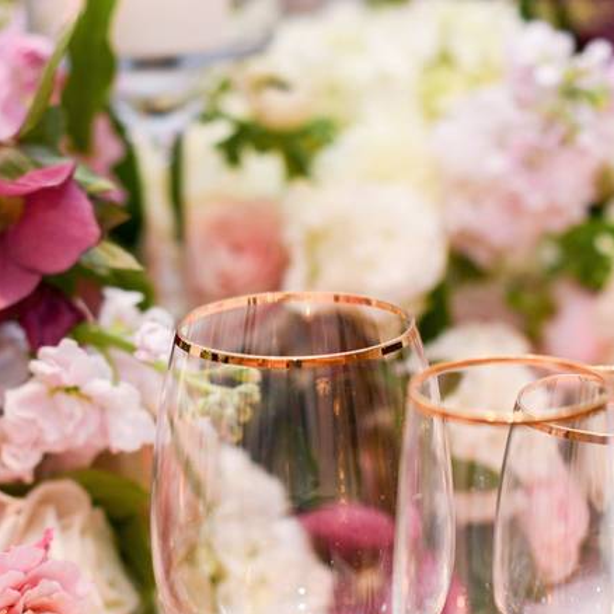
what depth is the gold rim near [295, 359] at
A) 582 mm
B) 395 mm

A

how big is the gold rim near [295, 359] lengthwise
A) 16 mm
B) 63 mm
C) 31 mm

B

